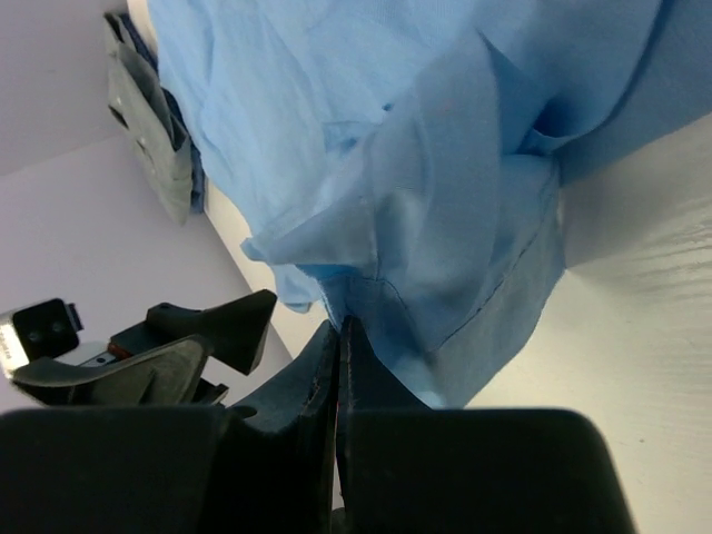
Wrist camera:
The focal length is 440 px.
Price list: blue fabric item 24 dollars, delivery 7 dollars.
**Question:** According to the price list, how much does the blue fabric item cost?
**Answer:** 24 dollars

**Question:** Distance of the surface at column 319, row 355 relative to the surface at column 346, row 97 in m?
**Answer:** 0.20 metres

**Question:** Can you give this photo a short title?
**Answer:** Crumpled Blue Fabric at the Gripper

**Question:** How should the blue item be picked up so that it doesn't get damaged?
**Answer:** Grip a fold gently and lift slowly.

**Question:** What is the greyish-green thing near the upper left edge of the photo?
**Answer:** It looks like a folded piece of cloth or clothing.

